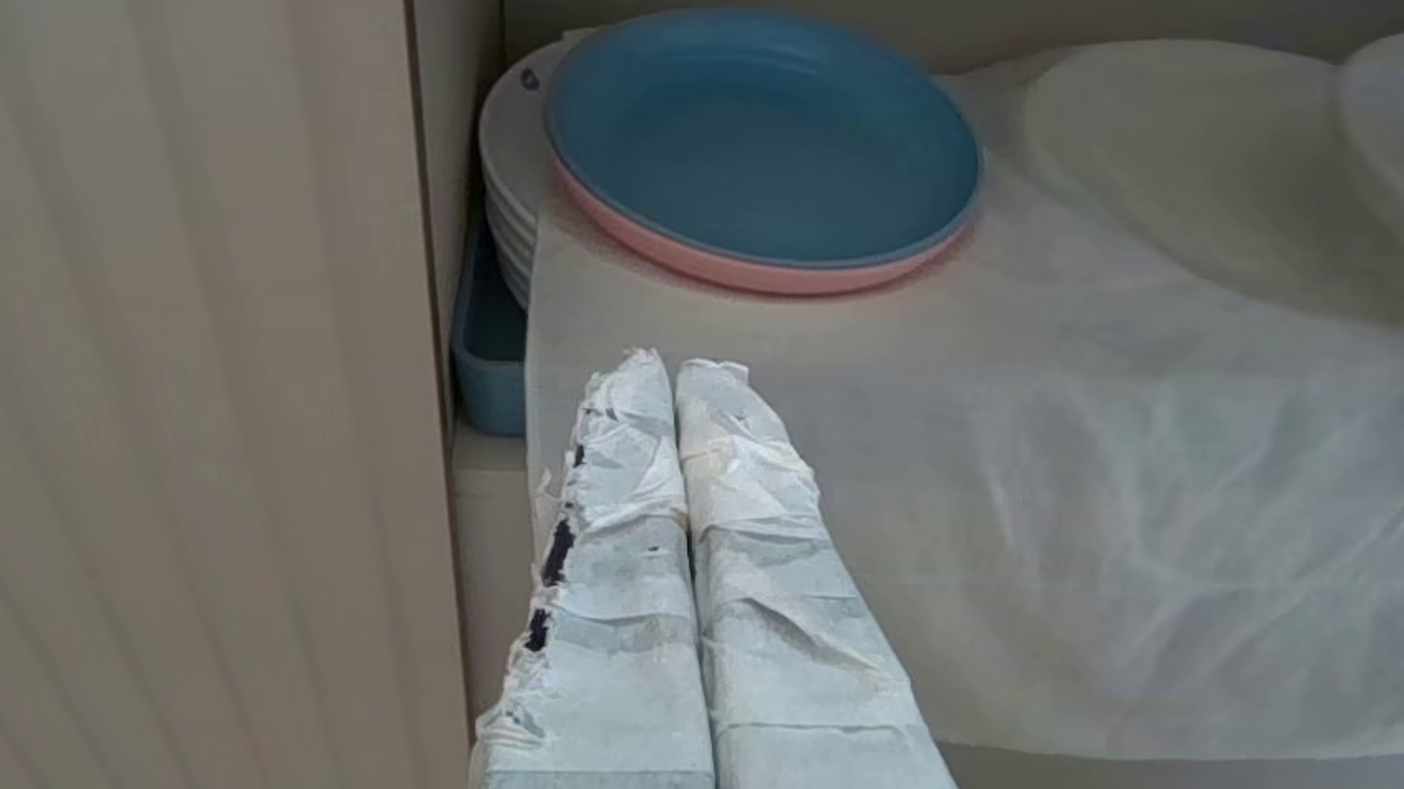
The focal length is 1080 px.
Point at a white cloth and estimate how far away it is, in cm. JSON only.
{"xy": [1232, 524], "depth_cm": 45.0}
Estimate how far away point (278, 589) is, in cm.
45.7
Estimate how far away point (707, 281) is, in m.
0.42
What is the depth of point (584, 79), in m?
0.49
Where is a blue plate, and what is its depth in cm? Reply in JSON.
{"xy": [752, 130], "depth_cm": 50.1}
